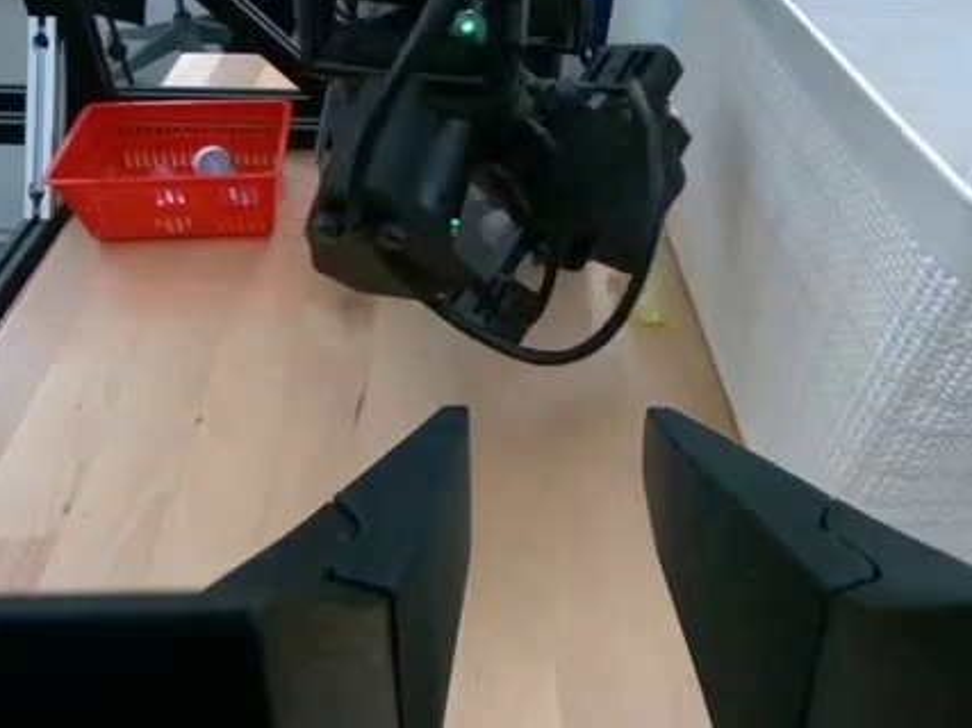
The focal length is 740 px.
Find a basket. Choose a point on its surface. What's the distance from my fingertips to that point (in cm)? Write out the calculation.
Where the fingertips would meet: at (570, 443), depth ≈ 10.9 cm
Basket: at (128, 183), depth ≈ 47.3 cm
Ahead = object depth − fingertip depth = 47.3 − 10.9 = 36.4 cm
Right of the fingertips ≈ -24.8 cm
Down from the fingertips ≈ -10.5 cm
Straight-line distance = √(ahead² + right² + down²) = √(36.4² + (-24.8)² + (-10.5)²) = 45.3 cm
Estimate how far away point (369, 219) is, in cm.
26.3
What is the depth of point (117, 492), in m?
0.37
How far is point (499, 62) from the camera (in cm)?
25.5
